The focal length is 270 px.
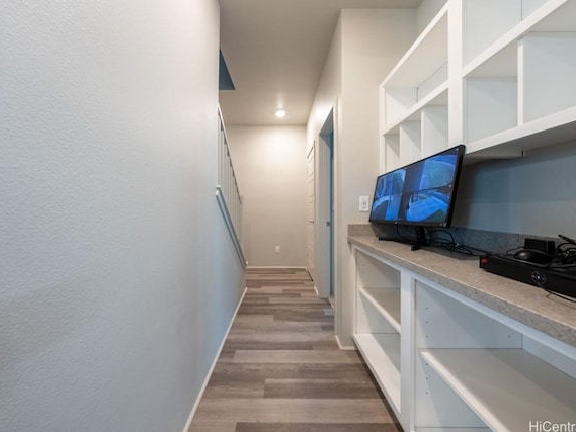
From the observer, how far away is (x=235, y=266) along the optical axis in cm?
281

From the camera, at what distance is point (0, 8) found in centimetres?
45

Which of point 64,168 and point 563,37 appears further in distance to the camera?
point 563,37

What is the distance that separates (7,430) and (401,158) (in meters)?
2.01

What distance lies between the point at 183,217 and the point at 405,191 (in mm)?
1266

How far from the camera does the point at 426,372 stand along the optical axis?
110 cm

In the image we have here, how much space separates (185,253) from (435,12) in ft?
7.34

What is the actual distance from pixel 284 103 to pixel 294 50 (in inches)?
52.0

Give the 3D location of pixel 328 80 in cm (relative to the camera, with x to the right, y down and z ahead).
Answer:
(41, -136, 269)

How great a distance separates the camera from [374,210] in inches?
79.2

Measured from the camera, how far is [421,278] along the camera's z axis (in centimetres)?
105

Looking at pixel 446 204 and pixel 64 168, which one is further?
pixel 446 204

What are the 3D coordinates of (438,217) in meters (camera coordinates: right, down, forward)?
(0.72, 0.00, 1.28)

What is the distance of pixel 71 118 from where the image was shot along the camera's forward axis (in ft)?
1.95

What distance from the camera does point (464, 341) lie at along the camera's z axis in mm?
1109

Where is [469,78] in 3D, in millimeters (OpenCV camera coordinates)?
(800, -608, 1182)

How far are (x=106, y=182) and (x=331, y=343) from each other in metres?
2.05

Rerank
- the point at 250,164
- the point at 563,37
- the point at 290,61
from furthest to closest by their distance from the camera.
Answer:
the point at 250,164 → the point at 290,61 → the point at 563,37

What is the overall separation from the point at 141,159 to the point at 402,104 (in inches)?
72.0

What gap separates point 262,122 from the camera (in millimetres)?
4863

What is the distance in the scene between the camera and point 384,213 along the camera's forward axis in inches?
72.8

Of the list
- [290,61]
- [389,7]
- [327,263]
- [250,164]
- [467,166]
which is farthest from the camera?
[250,164]

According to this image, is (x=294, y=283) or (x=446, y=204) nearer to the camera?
(x=446, y=204)
